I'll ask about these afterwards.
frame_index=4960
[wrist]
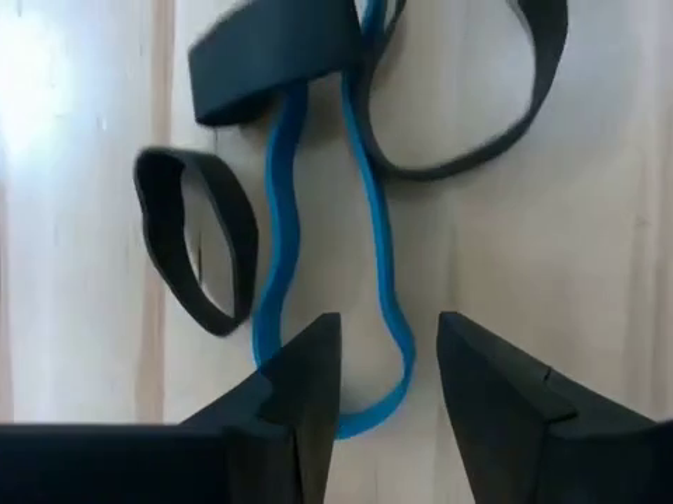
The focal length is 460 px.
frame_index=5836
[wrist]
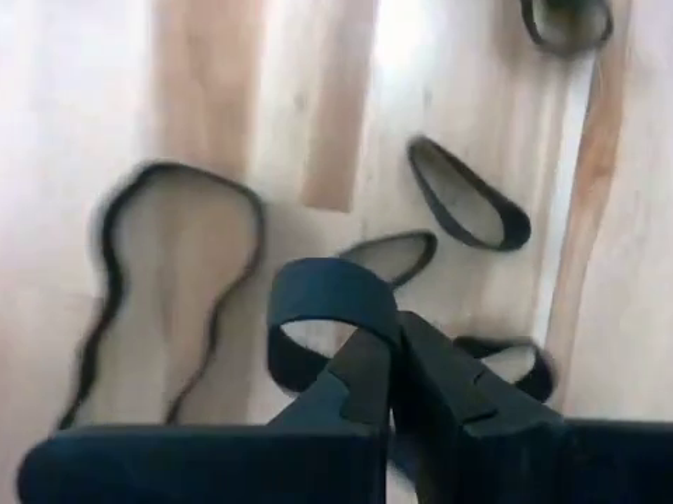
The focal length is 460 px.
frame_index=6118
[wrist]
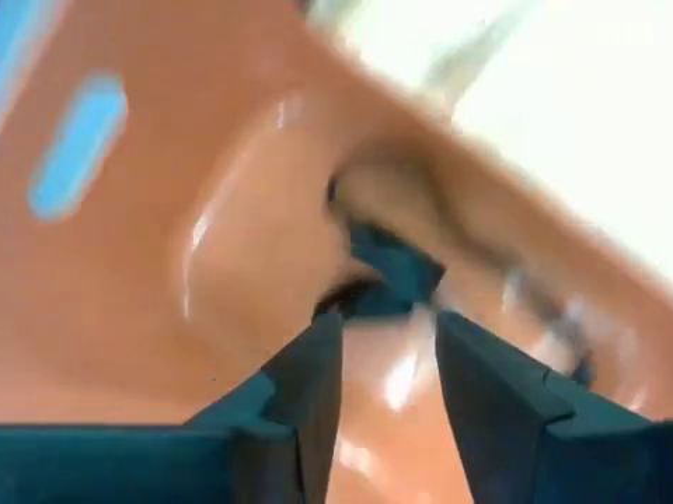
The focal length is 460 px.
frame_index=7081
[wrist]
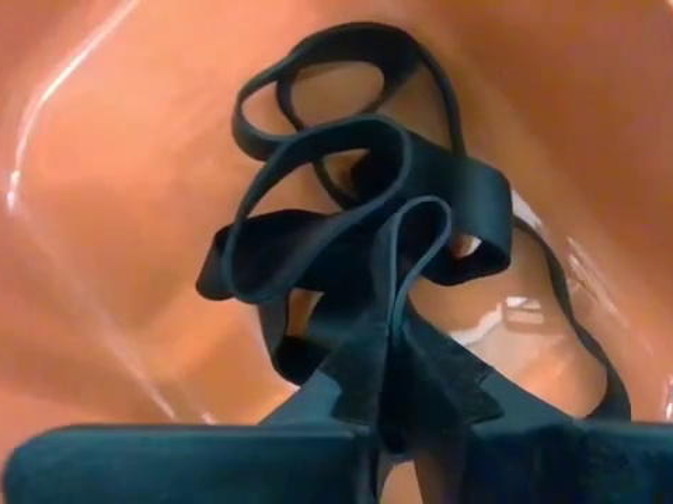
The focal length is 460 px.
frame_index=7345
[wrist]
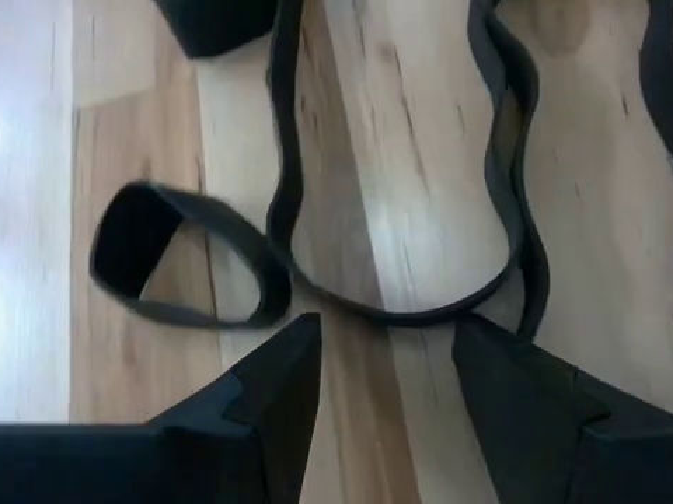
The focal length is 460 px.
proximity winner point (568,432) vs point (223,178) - point (568,432)
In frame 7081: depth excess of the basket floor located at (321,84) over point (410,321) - 48 millimeters
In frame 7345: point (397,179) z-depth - 123 millimeters
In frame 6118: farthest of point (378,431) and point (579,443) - point (378,431)
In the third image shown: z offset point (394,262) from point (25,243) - 51 millimeters
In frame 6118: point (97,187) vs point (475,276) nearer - point (97,187)
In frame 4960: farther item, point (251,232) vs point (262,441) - point (251,232)
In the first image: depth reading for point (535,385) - 68 millimeters
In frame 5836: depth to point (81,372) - 189 millimeters
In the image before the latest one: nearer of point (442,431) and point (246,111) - point (442,431)
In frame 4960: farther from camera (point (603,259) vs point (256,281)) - point (256,281)
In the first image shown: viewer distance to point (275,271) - 128 millimeters
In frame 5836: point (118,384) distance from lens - 190 millimeters
